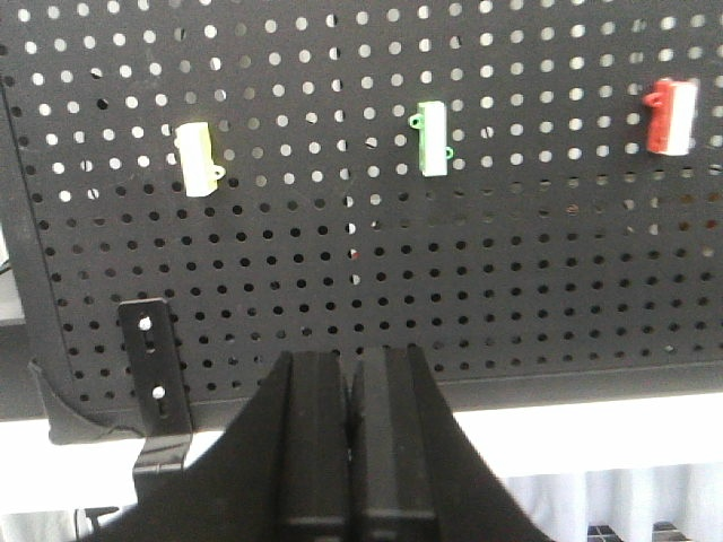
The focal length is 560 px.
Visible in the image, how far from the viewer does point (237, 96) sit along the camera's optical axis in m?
0.300

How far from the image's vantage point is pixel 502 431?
34.5cm

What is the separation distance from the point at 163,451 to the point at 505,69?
0.297 metres

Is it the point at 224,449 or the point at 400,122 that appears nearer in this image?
the point at 224,449

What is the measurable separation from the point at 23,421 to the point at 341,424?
0.380 m

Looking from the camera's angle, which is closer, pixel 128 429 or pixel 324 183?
pixel 324 183

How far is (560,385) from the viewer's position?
349 millimetres

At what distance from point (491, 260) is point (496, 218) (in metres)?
0.025

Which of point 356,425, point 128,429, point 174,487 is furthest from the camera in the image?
point 128,429

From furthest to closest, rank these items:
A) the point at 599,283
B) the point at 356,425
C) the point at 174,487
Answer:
the point at 599,283 → the point at 356,425 → the point at 174,487

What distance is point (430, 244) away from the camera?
324 mm

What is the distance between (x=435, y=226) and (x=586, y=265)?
92mm

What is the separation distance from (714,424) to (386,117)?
0.267 meters

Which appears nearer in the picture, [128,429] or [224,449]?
[224,449]

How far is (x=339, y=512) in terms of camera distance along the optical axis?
0.233ft

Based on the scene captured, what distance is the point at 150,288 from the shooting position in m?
0.331

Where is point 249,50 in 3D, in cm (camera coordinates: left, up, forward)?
(5.2, 10.3, 29.3)

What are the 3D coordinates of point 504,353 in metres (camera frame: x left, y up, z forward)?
(-0.095, -0.065, 0.342)

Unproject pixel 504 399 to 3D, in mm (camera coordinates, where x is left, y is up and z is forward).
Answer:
(-98, -95, 352)

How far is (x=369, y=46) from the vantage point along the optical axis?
0.293m

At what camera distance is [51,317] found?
33.6cm

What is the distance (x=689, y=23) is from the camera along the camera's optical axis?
11.51 inches

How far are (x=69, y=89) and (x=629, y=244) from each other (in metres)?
0.321
